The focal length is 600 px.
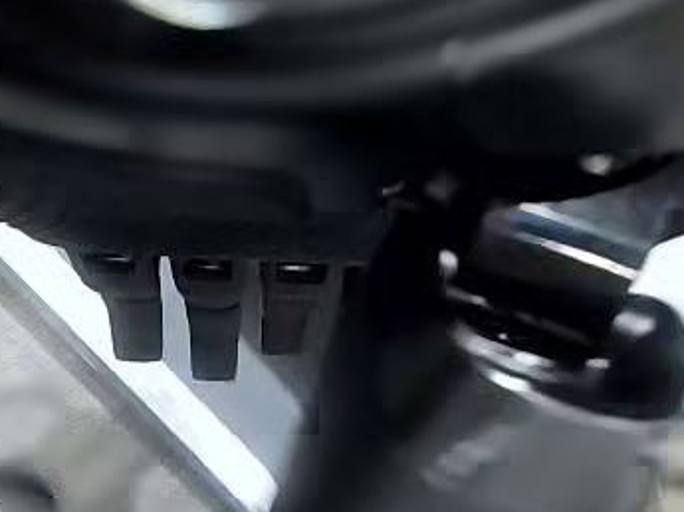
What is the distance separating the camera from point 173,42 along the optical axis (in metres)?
0.051

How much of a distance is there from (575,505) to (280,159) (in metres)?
0.044

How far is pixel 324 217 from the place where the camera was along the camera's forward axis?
0.222ft

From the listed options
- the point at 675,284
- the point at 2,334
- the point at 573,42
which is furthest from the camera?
the point at 2,334

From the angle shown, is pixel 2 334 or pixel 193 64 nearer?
pixel 193 64

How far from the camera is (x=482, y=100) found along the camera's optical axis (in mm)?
55

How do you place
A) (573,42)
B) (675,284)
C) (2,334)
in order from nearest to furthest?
(573,42), (675,284), (2,334)

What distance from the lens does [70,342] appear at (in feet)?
1.952

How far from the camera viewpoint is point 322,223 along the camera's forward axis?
0.069 meters

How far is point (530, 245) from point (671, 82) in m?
0.016

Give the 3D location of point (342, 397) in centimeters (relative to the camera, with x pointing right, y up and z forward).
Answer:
(0.0, -1.6, 6.8)

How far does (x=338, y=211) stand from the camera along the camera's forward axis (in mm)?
64

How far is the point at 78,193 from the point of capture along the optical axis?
62 mm

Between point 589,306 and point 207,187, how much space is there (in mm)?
40

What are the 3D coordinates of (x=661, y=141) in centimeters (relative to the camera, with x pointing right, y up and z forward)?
(2.8, 1.0, 6.0)

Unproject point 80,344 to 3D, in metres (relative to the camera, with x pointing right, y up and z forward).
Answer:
(-0.275, -0.091, 0.600)

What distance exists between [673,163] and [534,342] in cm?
2.0

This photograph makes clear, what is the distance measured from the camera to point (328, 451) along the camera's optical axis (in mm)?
68

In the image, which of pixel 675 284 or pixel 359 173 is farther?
pixel 675 284

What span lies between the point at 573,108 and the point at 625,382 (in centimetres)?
2.6

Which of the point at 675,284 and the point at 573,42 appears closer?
the point at 573,42

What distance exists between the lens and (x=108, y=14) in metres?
0.050
